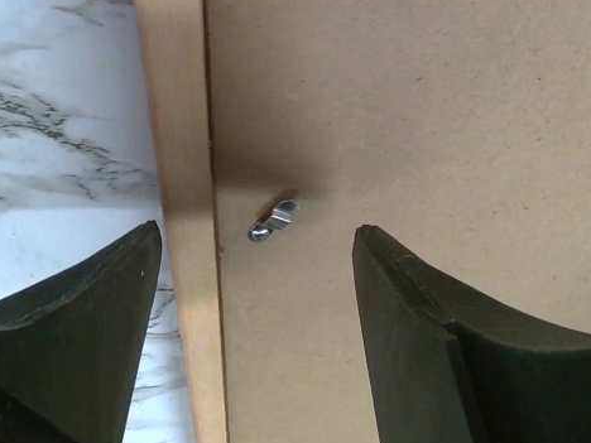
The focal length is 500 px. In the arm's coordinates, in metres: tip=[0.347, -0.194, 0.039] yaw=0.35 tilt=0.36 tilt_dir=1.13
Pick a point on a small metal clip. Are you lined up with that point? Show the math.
Small metal clip: pixel (284, 210)
Spot straight below the gripper: (247, 199)
Error right in the picture ≈ 0.012 m
Error up in the picture ≈ -0.007 m
Picture right, in the arm's axes = (cos(yaw), sin(yaw)) = (cos(0.35), sin(0.35)) = (0.939, 0.343)
Picture up, in the arm's axes = (-sin(yaw), cos(yaw)) = (-0.343, 0.939)
Move = error right * picture right + error up * picture up = 0.012 * (0.939, 0.343) + (-0.007) * (-0.343, 0.939) = (0.014, -0.002) m
Target = tip + move = (0.347, -0.194) + (0.014, -0.002) = (0.361, -0.196) m
Distance to move = sqrt(0.014^2 + (-0.002)^2) = 0.014 m
Lined up (within 0.02 m)? 0.014 < 0.02, so yes
